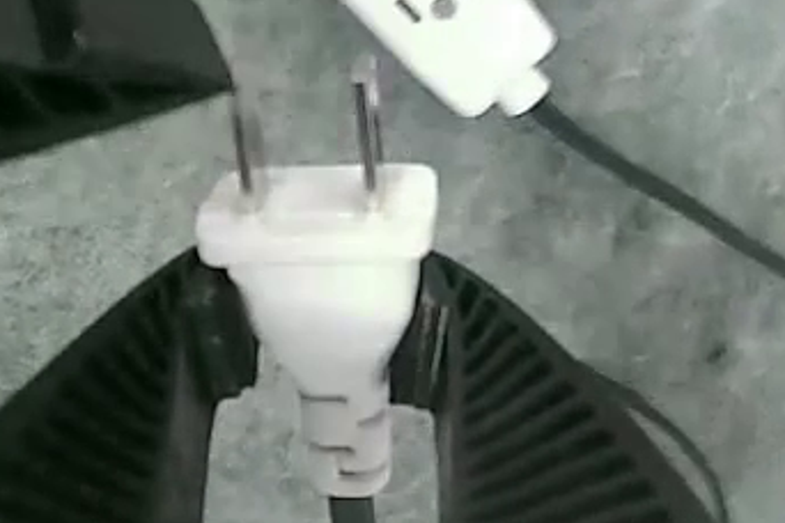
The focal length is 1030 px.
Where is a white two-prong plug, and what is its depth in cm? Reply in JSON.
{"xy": [320, 246], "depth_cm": 10.7}
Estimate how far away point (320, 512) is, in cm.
28.4
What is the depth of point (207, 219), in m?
0.109
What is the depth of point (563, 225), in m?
0.269
